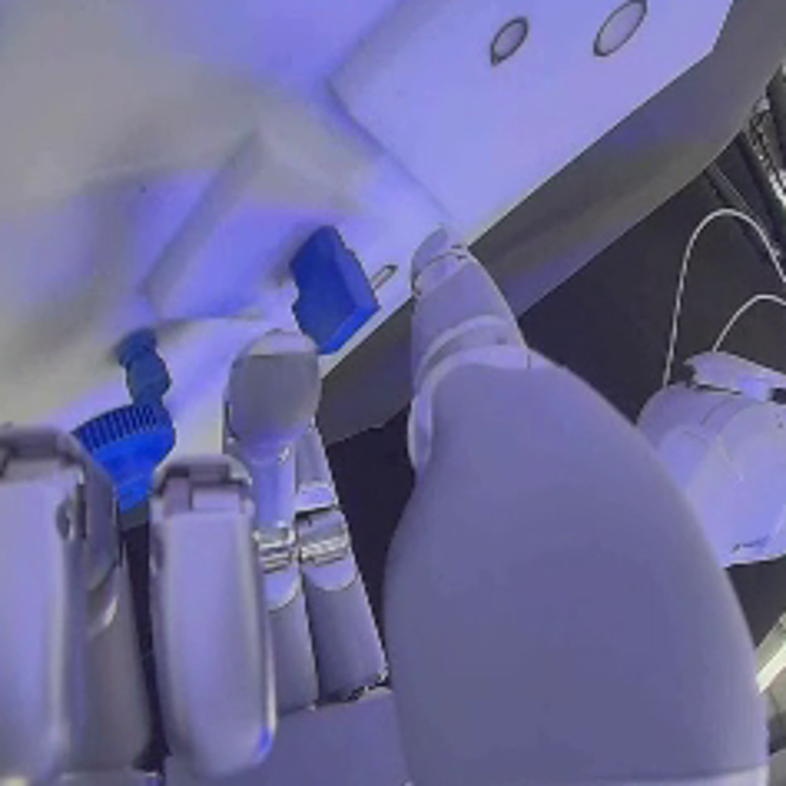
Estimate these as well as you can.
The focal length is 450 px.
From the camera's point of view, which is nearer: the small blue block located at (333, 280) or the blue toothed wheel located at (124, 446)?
That would be the small blue block.
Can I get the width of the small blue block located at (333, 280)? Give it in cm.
Something like 2.3 centimeters.
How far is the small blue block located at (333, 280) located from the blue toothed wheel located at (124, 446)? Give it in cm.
Straight line: 9.7 centimeters.
